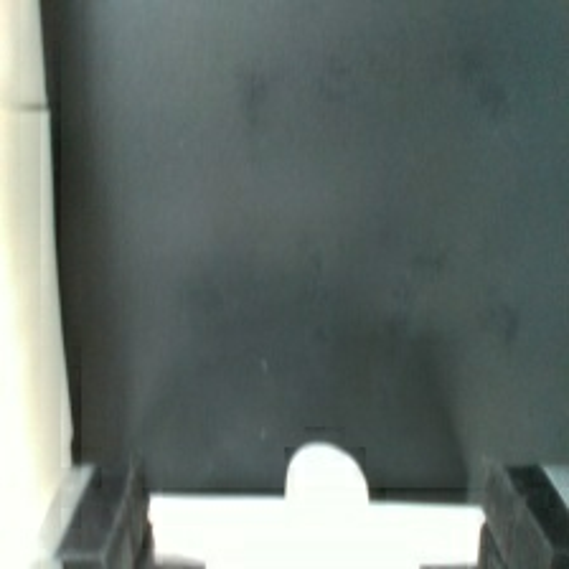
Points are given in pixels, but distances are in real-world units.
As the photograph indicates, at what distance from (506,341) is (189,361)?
0.096 m

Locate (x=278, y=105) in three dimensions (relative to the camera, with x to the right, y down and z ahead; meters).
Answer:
(-0.003, -0.026, 0.106)

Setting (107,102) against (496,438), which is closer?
(107,102)

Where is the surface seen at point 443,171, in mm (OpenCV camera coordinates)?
(44, -17, 114)

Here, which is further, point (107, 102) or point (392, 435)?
point (392, 435)

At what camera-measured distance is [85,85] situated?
0.101 m

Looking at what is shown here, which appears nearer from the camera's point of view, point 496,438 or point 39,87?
point 39,87

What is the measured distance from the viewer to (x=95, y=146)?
103mm

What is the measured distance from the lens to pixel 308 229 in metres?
0.112

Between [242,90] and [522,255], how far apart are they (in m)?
0.087

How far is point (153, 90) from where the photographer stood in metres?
0.103

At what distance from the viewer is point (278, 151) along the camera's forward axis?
0.108m

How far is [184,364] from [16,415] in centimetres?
4.0

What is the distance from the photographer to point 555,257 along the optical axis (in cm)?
12.2

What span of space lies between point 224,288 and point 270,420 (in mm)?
26

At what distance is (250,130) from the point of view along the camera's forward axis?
0.107 meters

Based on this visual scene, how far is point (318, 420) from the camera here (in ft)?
0.396

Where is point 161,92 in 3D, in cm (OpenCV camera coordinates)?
(-3.3, -2.7, 10.3)

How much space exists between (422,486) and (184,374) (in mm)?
77

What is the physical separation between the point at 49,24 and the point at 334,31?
7.1 cm

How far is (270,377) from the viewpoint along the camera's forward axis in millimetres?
117
